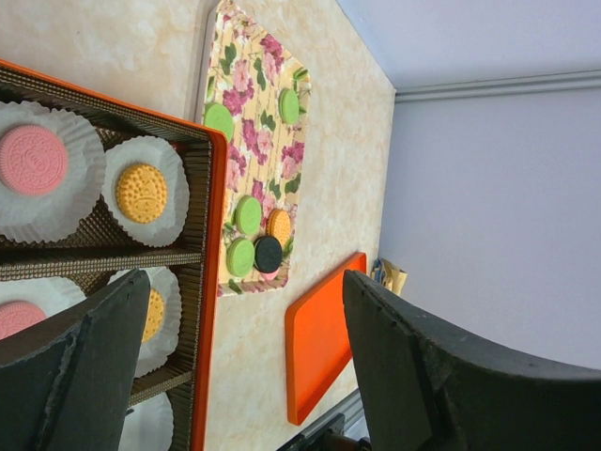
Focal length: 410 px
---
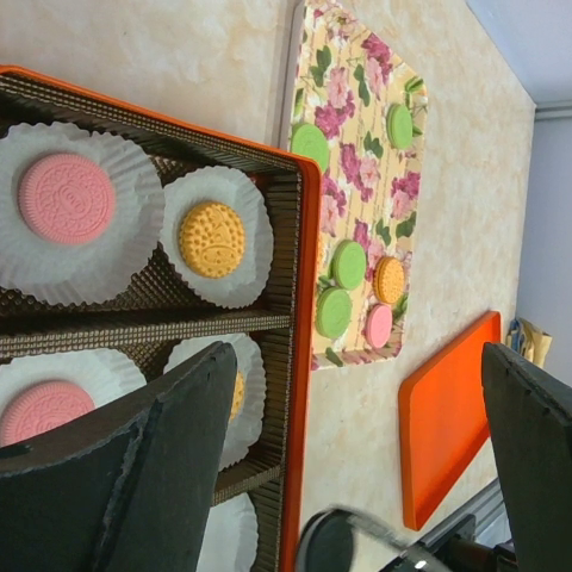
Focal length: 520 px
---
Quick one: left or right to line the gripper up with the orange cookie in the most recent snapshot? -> right
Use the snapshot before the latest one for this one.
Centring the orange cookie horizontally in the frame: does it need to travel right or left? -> right
